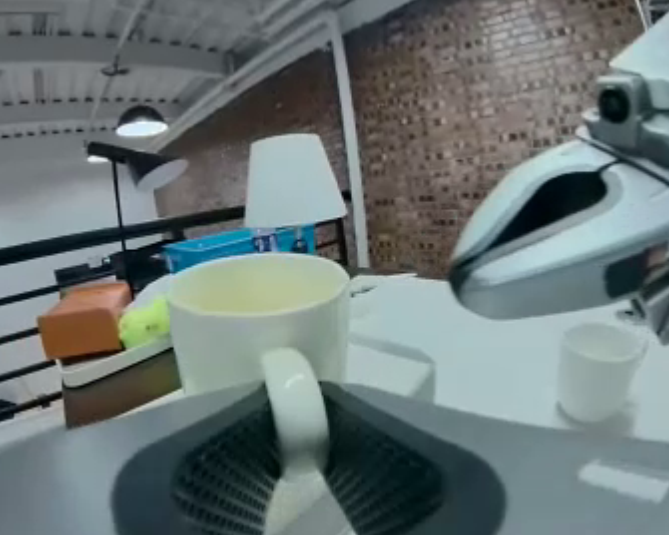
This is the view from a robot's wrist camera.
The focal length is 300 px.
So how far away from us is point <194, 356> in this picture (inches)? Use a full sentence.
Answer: Point <194, 356> lies at roughly 4.5 inches from the camera.
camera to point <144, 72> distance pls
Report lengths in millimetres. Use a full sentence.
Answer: From the lens, point <144, 72> is about 3006 millimetres away.
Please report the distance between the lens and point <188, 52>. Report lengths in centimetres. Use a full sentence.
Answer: The estimated depth of point <188, 52> from the camera is 278.3 centimetres.
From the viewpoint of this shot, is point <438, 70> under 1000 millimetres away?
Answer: no
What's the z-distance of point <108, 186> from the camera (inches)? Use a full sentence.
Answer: The estimated depth of point <108, 186> from the camera is 170.5 inches.
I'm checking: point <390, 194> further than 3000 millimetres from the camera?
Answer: no
